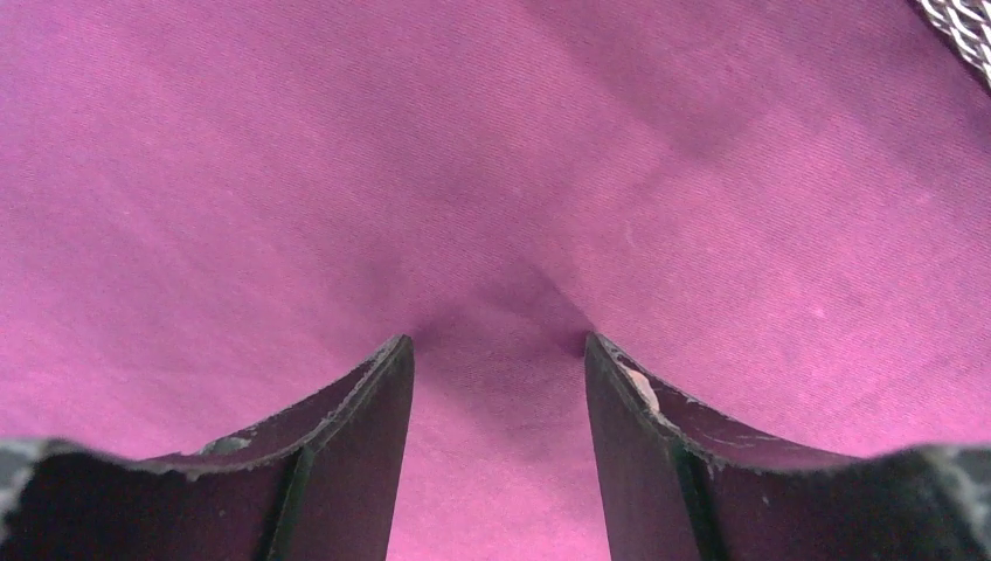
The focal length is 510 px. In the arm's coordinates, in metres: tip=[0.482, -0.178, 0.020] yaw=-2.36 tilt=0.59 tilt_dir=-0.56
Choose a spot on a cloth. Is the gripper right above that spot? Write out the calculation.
Cloth: pixel (311, 178)
Where the gripper would land: (498, 342)
Offset right in the image ≈ -0.052 m
Offset up in the image ≈ 0.049 m
Image right, in the arm's axes = (cos(yaw), sin(yaw)) = (cos(-2.36), sin(-2.36)) = (-0.710, -0.704)
Image up, in the arm's axes = (-sin(yaw), cos(yaw)) = (0.704, -0.710)
Move = offset right × image right + offset up × image up = -0.052 × (-0.710, -0.704) + 0.049 × (0.704, -0.710) = (0.071, 0.002) m
New position = tip + move = (0.482, -0.178) + (0.071, 0.002) = (0.553, -0.176) m
Length of the move = √(0.071² + 0.002²) = 0.071 m
Lined up (within 0.02 m)? 0.071 ≥ 0.02, so no
